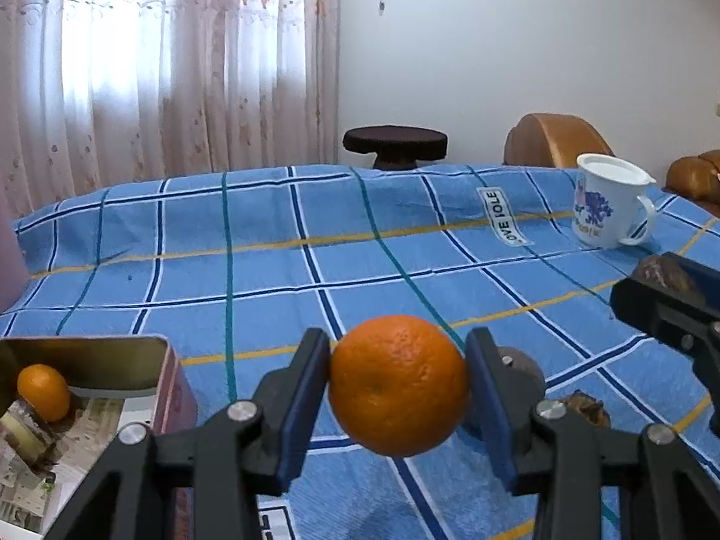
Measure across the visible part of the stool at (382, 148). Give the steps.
True span: about 56.6 cm
Edges: (345, 148), (446, 148)
Span in the image = 446 - 345 = 101 px
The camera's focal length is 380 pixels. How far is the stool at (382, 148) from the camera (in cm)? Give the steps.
Distance from the camera = focal length * true span / span in the image = 380 * 56.6 / 101 = 213.0 cm
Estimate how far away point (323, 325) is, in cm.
26.8
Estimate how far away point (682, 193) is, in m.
2.030
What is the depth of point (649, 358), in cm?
22.9
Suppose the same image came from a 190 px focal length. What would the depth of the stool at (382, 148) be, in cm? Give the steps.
Distance from the camera = focal length * true span / span in the image = 190 * 56.6 / 101 = 106.5 cm
